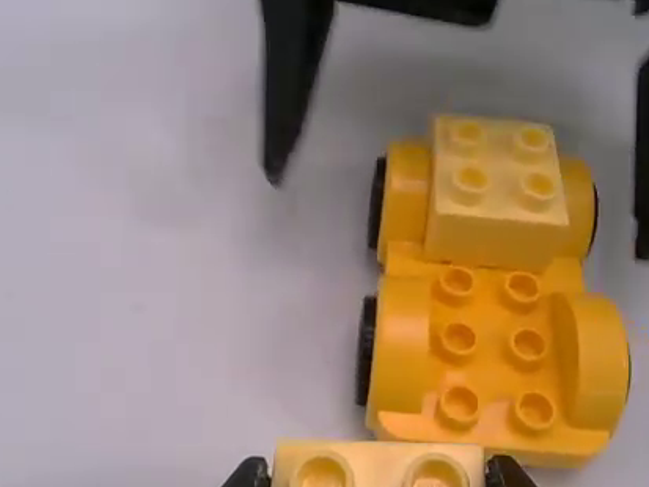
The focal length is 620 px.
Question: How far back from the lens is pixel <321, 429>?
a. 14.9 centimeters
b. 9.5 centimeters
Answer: a

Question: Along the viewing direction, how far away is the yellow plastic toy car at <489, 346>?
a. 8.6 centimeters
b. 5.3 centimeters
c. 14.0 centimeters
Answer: c

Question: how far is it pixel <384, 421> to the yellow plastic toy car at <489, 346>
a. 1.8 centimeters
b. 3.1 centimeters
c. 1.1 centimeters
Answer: b

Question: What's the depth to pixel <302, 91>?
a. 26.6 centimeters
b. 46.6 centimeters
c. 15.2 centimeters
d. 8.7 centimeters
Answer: c

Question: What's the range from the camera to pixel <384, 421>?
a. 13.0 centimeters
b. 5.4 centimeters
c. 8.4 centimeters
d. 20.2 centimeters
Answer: a

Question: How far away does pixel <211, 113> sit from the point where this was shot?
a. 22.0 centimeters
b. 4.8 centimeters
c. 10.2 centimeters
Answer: a

